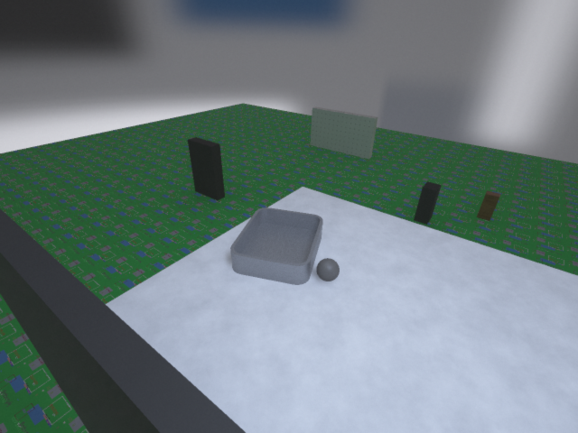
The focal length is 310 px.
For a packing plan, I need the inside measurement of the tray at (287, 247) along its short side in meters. 0.189
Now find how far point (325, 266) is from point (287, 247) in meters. 0.163
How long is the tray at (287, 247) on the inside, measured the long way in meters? 0.231
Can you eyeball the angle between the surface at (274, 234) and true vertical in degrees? 90
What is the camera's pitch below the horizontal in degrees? 31
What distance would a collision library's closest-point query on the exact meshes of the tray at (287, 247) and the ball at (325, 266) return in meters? 0.013
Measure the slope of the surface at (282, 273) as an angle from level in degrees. 90
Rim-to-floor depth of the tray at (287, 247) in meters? 0.051
